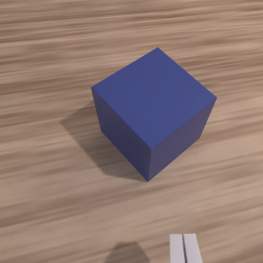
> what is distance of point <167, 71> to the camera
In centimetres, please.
Depth: 18.0 cm.
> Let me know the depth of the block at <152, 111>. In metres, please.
Estimated at 0.164 m.
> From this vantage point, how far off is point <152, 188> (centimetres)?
I'd estimate 19.9 cm.
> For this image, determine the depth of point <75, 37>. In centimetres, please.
The depth is 27.6 cm.
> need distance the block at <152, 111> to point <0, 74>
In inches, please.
Approximately 6.2 in.
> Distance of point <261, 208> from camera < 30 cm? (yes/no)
yes
